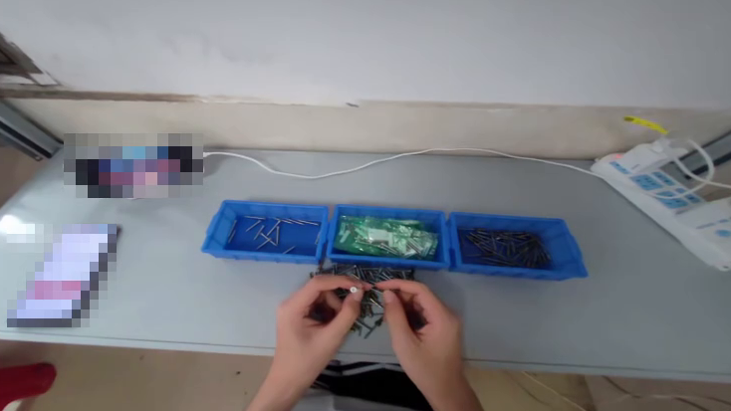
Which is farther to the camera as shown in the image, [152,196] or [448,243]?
[152,196]

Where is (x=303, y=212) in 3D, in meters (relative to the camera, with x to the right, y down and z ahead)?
(-0.090, 0.012, 0.439)

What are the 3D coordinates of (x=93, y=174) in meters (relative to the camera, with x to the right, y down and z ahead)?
(-0.376, -0.056, 0.395)

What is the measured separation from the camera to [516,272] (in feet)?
1.319

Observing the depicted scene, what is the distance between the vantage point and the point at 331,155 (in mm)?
555

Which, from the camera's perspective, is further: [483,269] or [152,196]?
[152,196]

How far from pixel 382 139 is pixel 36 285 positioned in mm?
539

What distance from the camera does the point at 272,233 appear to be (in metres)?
0.431

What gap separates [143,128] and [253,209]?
0.858ft

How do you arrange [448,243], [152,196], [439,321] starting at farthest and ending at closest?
[152,196] → [448,243] → [439,321]

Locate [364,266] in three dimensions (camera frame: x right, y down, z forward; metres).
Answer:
(-0.004, 0.104, 0.415)

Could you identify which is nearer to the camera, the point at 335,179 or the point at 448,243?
the point at 448,243

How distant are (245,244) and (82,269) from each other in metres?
0.225

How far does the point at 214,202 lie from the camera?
470 millimetres

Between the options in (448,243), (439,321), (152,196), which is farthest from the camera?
(152,196)

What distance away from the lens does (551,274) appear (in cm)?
40.4

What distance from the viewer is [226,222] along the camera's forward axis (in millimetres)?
419

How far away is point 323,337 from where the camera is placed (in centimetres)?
30.9

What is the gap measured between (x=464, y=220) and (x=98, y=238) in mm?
513

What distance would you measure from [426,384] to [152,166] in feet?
1.599

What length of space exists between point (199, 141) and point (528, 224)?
0.509m

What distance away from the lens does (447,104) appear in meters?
0.450

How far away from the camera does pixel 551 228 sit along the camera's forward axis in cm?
43.6
